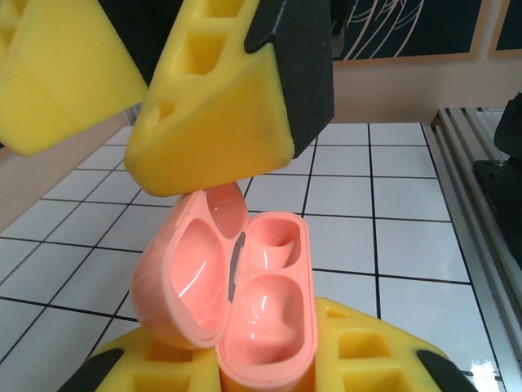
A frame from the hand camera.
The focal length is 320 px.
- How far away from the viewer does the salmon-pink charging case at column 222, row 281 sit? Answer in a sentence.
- In this image, the depth of the salmon-pink charging case at column 222, row 281 is roughly 7.1 cm.
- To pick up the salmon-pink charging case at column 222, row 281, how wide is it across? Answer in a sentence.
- The physical width of the salmon-pink charging case at column 222, row 281 comes out to 3.7 cm.
